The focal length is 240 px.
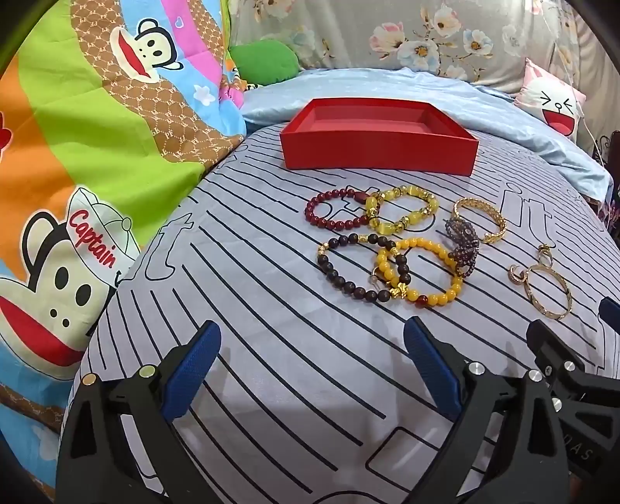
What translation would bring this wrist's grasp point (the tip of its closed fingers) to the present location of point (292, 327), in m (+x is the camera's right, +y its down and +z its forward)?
(-0.011, 0.011, 0.011)

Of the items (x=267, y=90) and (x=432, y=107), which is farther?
(x=267, y=90)

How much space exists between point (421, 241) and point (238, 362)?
15.6 cm

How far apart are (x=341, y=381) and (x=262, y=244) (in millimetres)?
125

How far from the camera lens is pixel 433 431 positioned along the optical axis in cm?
8.4

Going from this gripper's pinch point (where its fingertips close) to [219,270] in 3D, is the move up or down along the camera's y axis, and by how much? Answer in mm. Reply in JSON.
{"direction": "up", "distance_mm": 20}

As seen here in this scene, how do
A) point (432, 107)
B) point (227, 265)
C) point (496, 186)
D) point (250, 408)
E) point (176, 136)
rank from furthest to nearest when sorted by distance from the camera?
point (432, 107) → point (176, 136) → point (496, 186) → point (227, 265) → point (250, 408)

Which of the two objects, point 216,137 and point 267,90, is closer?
point 216,137

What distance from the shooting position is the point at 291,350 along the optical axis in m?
0.130

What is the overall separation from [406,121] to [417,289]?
40.1 centimetres

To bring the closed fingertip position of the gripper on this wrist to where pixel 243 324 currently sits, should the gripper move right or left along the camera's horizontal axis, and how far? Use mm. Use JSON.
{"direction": "left", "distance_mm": 43}

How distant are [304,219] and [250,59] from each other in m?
0.977

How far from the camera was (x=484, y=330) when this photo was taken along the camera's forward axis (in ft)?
0.386

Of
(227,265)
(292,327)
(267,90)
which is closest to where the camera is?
(292,327)

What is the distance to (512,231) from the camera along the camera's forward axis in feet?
0.558

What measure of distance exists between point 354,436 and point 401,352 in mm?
54

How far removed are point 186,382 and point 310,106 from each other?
45.2 cm

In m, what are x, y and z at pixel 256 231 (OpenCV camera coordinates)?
(-0.048, -0.018, 0.207)

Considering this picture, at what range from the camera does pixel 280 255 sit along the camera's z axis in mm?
184

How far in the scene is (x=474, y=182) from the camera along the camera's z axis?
23.1 cm

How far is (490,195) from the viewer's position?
0.211 m

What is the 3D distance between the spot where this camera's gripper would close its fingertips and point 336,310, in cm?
2.3

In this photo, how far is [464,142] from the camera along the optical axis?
210 millimetres

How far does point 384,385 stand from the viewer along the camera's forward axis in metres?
0.109

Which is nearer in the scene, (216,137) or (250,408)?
(250,408)

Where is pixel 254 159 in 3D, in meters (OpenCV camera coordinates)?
(-0.081, -0.133, 0.321)

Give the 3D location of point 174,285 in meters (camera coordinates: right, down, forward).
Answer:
(-0.111, 0.027, 0.172)
